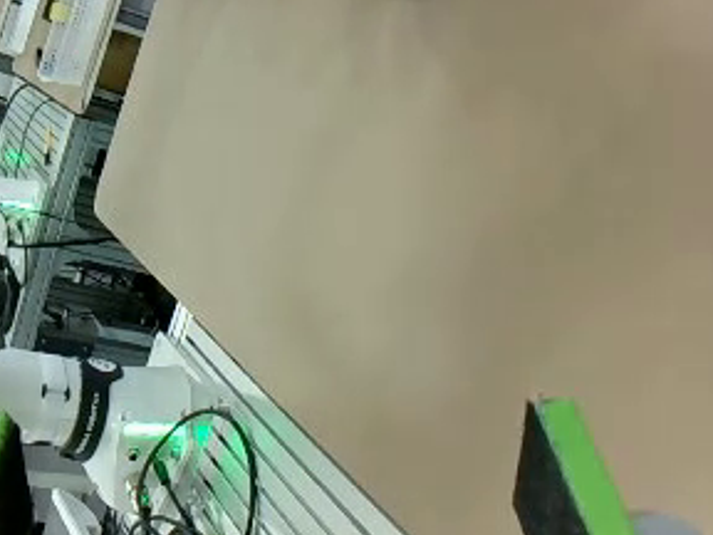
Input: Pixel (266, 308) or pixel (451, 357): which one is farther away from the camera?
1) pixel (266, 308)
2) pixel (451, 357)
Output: 1
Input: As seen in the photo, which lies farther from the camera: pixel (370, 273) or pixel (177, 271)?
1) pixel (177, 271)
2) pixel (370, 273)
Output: 1
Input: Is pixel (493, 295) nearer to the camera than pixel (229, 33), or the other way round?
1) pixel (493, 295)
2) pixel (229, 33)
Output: 1
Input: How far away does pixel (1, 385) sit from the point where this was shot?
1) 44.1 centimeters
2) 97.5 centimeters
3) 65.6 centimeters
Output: 2
